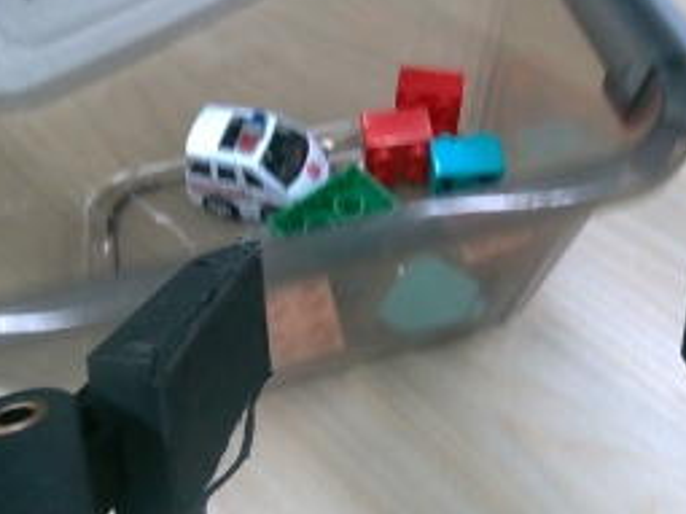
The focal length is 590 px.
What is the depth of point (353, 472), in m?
0.23
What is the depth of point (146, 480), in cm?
6.6
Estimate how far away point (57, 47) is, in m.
0.33
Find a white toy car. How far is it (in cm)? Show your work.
Pixel: (256, 168)
Edges: (186, 162), (326, 162)
Span in pixels = 326 - 186 = 140 px
Actual span: about 6.1 cm
Depth = focal length * actual span / span in pixels = 590 * 6.1 / 140 = 25.7 cm
